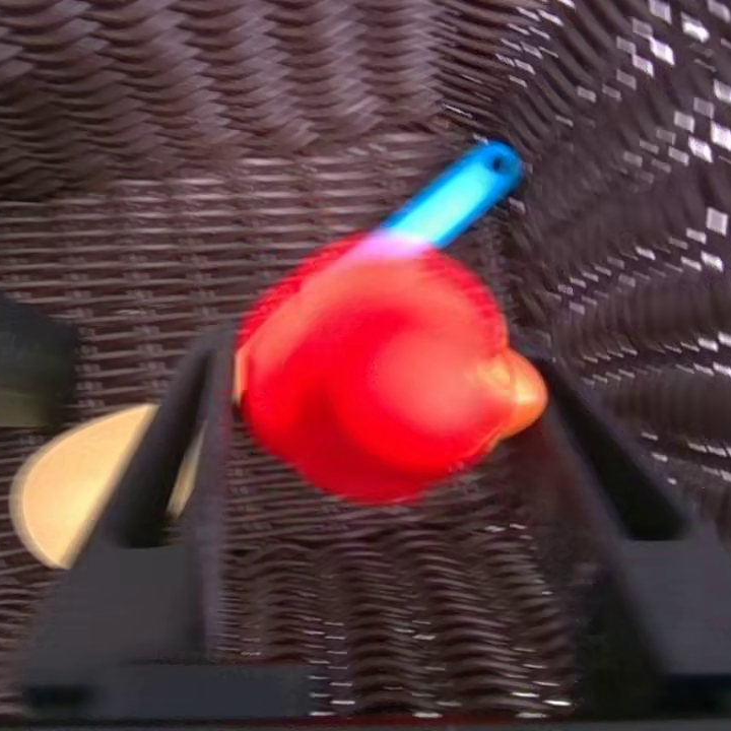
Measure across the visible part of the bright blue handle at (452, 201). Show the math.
Actual size ≈ 1.7 cm
Edge pixels: (434, 179), (471, 223)
Size in the image = sqrt((471 - 434)^2 + (223 - 179)^2) = 57 px
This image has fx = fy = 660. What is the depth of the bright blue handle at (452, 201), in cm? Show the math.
Distance from the camera = focal length * actual size / size in the image = 660 * 1.7 / 57 = 19.7 cm
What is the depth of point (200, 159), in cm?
21.1
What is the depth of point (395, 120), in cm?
20.9
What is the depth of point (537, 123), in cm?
18.3
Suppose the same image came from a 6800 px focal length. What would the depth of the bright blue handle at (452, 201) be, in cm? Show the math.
Distance from the camera = focal length * actual size / size in the image = 6800 * 1.7 / 57 = 202.8 cm
